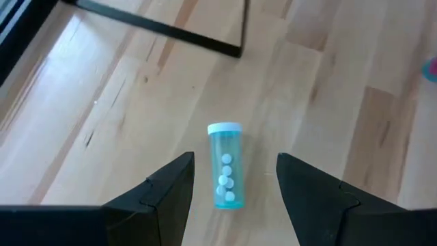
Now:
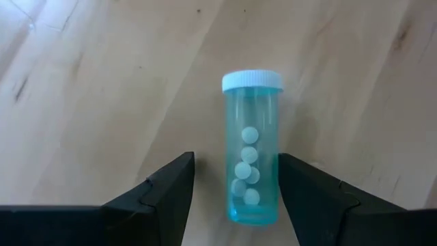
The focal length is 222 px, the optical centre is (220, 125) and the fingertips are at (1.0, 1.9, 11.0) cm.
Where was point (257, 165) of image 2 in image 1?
[231, 177]
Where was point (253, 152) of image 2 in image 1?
[229, 168]
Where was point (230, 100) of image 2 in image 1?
[212, 139]
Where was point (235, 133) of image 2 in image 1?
[217, 158]
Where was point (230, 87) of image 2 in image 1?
[212, 132]
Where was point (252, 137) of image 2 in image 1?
[228, 160]
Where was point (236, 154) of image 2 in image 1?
[219, 170]
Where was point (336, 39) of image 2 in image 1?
[275, 98]
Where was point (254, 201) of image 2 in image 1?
[231, 198]
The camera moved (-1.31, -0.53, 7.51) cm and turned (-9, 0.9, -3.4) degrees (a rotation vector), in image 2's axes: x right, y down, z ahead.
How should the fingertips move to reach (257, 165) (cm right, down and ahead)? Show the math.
In image 1: (231, 177)
Lens distortion: small
With the camera's turn undone = (231, 177) rotated by (9, -0.9, 3.4) degrees = (225, 142)
Parallax in x = 225 - 257 = -32 px
Pixels from centre = 225 - 220 = 5 px
Depth = (focal length * move right - pixels from centre * move ahead) / parallax = (222 * (-1.31) - 5 * 7.51) / (-32) = (-290.82 - 37.55) / (-32) = -328.37 / (-32) = 10.3 cm
Right of the camera = (x - centre x) * depth / focal length = (257 - 220) * 10.3 / 222 = 1.7 cm
Down from the camera = (y - centre y) * depth / focal length = (165 - 125) * 10.3 / 222 = 1.9 cm
From the fingertips = (right, down, depth) - fingertips = (1.7, 1.9, 10.3) - (1.0, 1.9, 11.0) = (0.7, 0.0, -0.7) cm
If I closed now, would that point be between the fingertips? yes
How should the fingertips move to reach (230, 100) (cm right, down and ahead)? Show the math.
In image 1: (212, 139)
Lens distortion: small
With the camera's turn undone = (212, 139) rotated by (9, -0.9, 3.4) degrees = (209, 103)
Parallax in x = 209 - 230 = -21 px
Pixels from centre = 209 - 220 = -11 px
Depth = (focal length * move right - pixels from centre * move ahead) / parallax = (222 * (-1.31) - (-11) * 7.51) / (-21) = (-290.82 - (-82.61)) / (-21) = -208.21 / (-21) = 9.9 cm
Right of the camera = (x - centre x) * depth / focal length = (230 - 220) * 9.9 / 222 = 0.4 cm
Down from the camera = (y - centre y) * depth / focal length = (100 - 125) * 9.9 / 222 = -1.1 cm
From the fingertips = (right, down, depth) - fingertips = (0.4, -1.1, 9.9) - (1.0, 1.9, 11.0) = (-0.6, -3.0, -1.1) cm
If I closed now, would that point be between the fingertips? no
